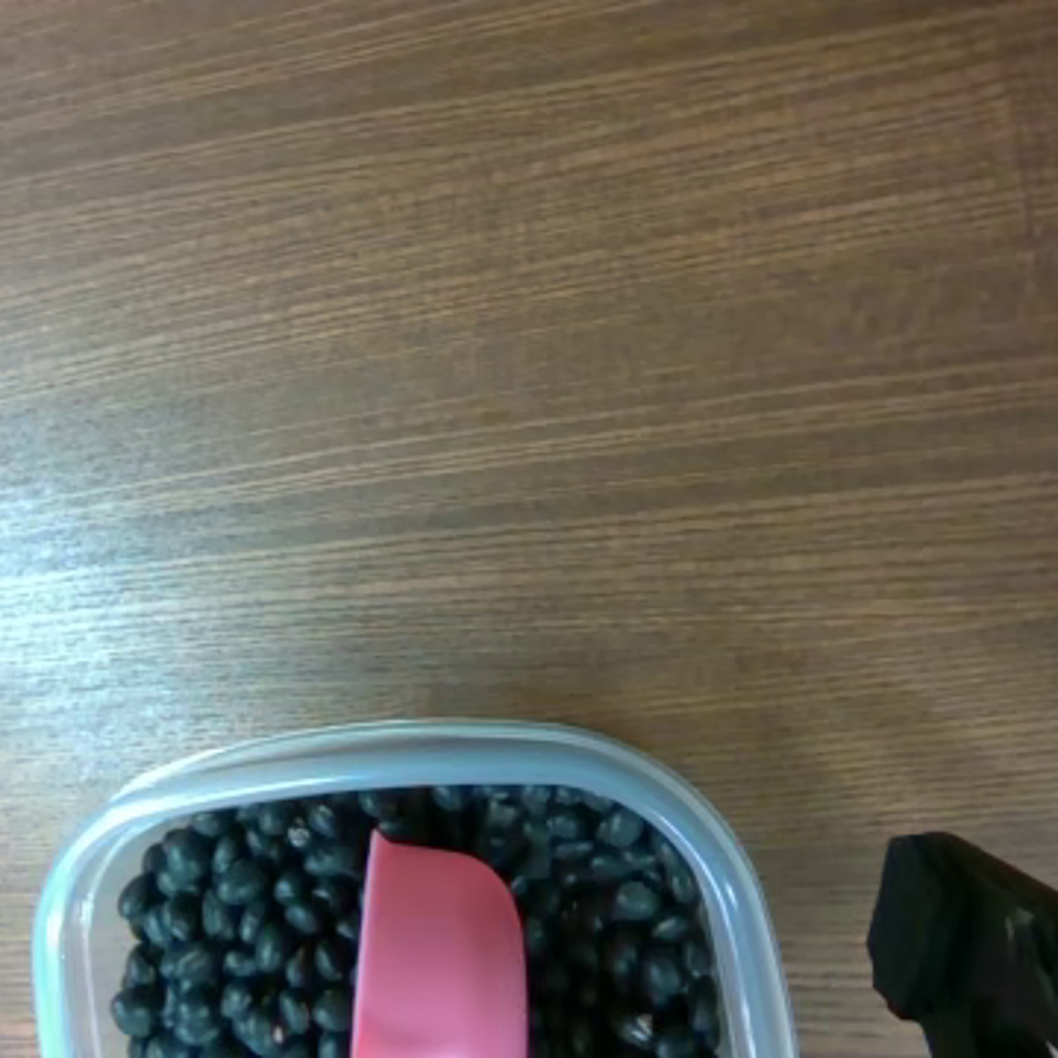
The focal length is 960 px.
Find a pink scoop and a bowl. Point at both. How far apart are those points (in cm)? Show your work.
Pink scoop: at (442, 936), depth ~ 19.4 cm
Bowl: at (409, 750), depth ~ 19.7 cm
Gap across the image ~ 3.8 cm
Depth gap = 19.7 - 19.4 = 0.3 cm
Distance = sqrt(gap across the image**2 + depth gap**2) = sqrt(3.8**2 + 0.3**2) = 3.8 cm
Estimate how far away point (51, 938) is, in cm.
21.3
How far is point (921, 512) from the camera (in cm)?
23.8
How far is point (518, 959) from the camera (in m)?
0.199
